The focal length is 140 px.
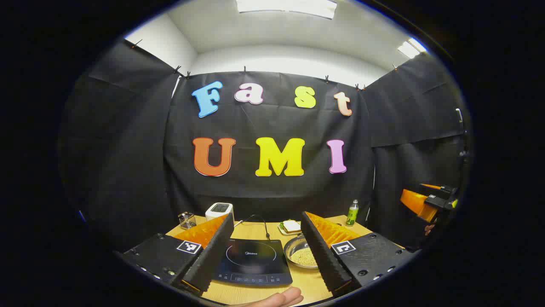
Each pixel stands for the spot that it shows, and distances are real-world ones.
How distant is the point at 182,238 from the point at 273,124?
3.086ft

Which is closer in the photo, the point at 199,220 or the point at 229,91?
the point at 199,220

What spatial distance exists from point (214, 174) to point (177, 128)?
0.494m

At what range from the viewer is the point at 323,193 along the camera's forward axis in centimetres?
92.6

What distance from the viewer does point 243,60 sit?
1.244 m

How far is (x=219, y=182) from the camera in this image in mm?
852

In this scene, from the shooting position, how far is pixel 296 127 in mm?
958

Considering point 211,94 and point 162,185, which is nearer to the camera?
point 162,185

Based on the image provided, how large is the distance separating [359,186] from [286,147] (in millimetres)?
737

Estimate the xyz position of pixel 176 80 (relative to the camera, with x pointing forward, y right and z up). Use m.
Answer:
(0.815, -0.862, 0.770)

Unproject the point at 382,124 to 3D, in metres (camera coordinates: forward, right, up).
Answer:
(0.834, 0.936, 0.298)

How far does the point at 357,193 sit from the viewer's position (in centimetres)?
94.2

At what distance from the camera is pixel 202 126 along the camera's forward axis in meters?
0.887

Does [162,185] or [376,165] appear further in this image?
[376,165]

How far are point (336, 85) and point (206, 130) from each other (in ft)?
3.976

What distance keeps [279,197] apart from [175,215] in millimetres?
816

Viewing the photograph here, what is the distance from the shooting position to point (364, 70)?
1.418 m

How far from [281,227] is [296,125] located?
0.785 meters

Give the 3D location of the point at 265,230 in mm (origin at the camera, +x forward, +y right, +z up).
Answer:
(689, -33, -496)

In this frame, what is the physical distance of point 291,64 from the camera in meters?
1.264

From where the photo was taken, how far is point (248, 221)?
2.698ft
